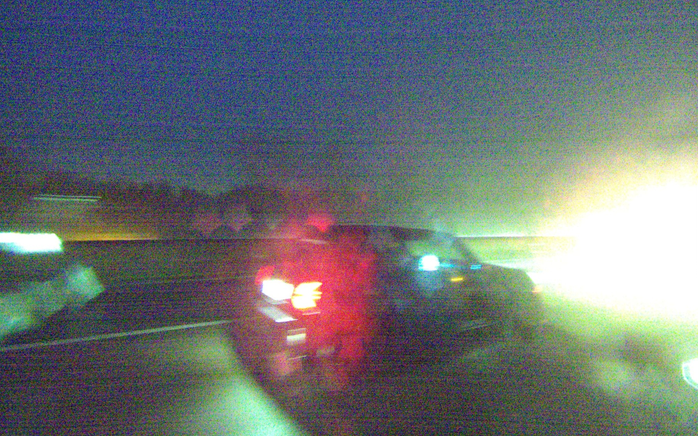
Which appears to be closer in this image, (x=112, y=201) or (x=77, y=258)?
(x=77, y=258)

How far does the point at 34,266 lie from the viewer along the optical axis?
25.7 ft

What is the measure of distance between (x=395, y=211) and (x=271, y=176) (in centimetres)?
1824

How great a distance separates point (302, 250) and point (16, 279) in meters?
7.41

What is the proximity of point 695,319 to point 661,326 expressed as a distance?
0.93 m

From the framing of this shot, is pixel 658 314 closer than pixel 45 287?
Yes

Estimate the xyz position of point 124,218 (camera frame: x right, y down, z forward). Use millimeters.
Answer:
(-12228, 42, 19602)

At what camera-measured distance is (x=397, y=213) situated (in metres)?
49.9

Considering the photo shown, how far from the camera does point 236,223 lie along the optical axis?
3.42m

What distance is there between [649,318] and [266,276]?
20.3 ft

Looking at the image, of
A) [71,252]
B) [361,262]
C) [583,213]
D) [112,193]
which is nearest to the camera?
[361,262]

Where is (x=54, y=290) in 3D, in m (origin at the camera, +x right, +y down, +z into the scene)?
(-6.33, 1.50, 7.74)

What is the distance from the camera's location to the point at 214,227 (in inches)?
119

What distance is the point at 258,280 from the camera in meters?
2.97

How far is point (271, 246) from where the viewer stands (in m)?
3.28

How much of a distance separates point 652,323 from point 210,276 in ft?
20.7

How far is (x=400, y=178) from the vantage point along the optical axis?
4953 cm

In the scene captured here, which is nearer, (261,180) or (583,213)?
(583,213)

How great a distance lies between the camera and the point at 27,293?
23.9 feet

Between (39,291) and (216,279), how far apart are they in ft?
24.5

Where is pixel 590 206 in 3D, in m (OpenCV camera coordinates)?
(9.94, -0.46, 14.72)

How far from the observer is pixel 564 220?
15.5m

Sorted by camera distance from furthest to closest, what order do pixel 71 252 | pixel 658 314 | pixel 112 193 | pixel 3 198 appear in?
pixel 3 198
pixel 112 193
pixel 71 252
pixel 658 314
